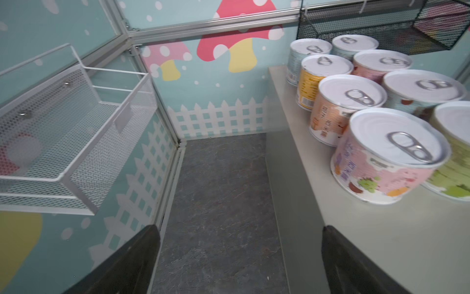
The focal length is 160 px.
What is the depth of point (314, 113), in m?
0.23
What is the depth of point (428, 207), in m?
0.17
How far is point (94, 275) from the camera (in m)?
0.06
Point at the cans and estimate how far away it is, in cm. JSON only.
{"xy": [389, 155], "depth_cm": 14.0}
